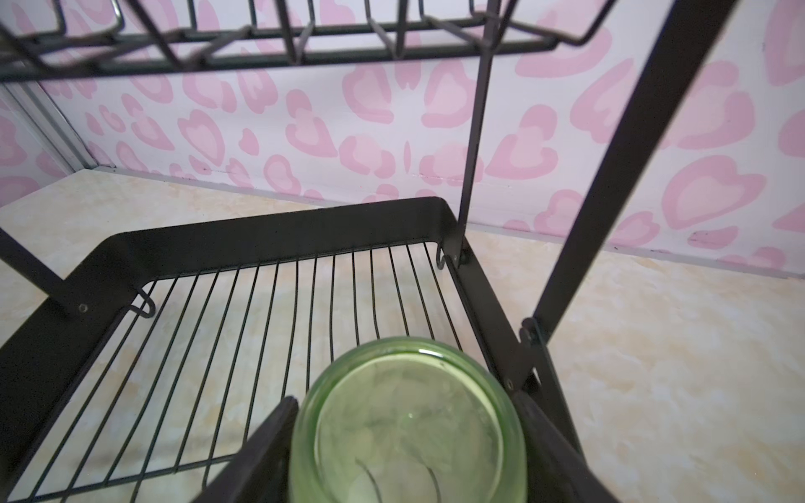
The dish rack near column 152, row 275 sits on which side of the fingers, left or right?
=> Left.
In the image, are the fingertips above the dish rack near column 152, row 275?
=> No.
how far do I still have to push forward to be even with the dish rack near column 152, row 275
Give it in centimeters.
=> 15.2 cm.
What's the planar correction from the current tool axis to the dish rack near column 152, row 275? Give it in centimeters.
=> 22.2 cm to the left and 4.1 cm down.
